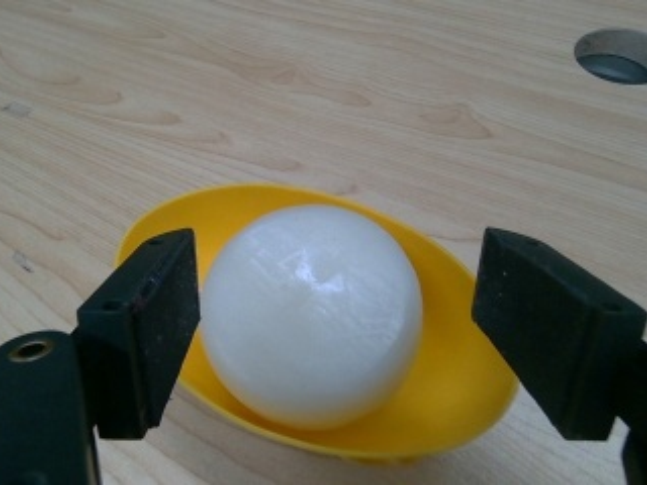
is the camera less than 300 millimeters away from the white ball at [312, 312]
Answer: yes
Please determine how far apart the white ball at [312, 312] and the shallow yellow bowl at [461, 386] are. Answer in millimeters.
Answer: I get 48 millimeters.
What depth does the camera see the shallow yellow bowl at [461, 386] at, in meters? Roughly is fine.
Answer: Somewhere near 0.13 meters.
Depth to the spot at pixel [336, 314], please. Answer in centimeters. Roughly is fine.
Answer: Maybe 12 centimeters.
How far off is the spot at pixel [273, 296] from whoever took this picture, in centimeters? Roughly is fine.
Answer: It's about 12 centimeters away.
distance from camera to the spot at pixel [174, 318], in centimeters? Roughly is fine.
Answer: About 8 centimeters.
